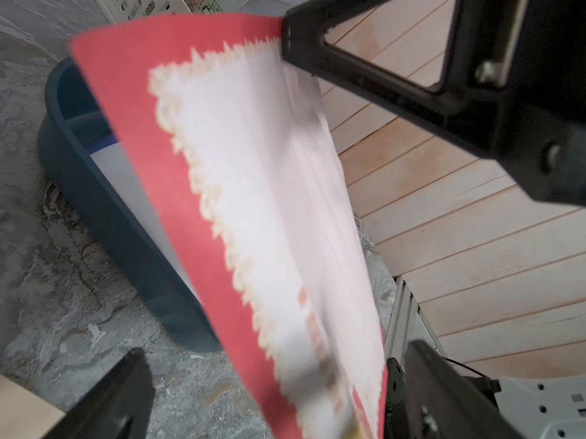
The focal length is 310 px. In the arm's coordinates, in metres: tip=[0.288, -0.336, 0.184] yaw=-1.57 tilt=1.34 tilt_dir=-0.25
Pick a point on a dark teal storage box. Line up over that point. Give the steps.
Dark teal storage box: pixel (141, 263)
Where the gripper would land: (69, 423)
Error right in the picture: about -0.003 m
Error up in the picture: about 0.078 m
Picture right, in the arm's axes = (cos(yaw), sin(yaw)) = (cos(-1.57), sin(-1.57)) = (0.001, -1.000)
Picture up, in the arm's axes = (-sin(yaw), cos(yaw)) = (1.000, 0.001)
Move = error right * picture right + error up * picture up = -0.003 * (0.001, -1.000) + 0.078 * (1.000, 0.001) = (0.078, 0.003) m
Target = tip + move = (0.288, -0.336) + (0.078, 0.003) = (0.366, -0.333) m
Distance to move = sqrt(0.078^2 + 0.003^2) = 0.078 m
Lined up to begin with (within 0.02 m)? 0.078 >= 0.02, so no
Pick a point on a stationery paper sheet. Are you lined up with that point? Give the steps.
Stationery paper sheet: pixel (216, 118)
Where the gripper would land: (69, 423)
Error right in the picture: about -0.055 m (measured in the arm's xy plane; from this camera angle, the point appears right of the landing spot)
Error up in the picture: about 0.023 m
Picture right, in the arm's axes = (cos(yaw), sin(yaw)) = (cos(-1.57), sin(-1.57)) = (0.001, -1.000)
Picture up, in the arm's axes = (-sin(yaw), cos(yaw)) = (1.000, 0.001)
Move = error right * picture right + error up * picture up = -0.055 * (0.001, -1.000) + 0.023 * (1.000, 0.001) = (0.023, 0.055) m
Target = tip + move = (0.288, -0.336) + (0.023, 0.055) = (0.311, -0.281) m
Distance to move = sqrt(0.023^2 + 0.055^2) = 0.060 m
Lined up (within 0.02 m)? 0.060 >= 0.02, so no
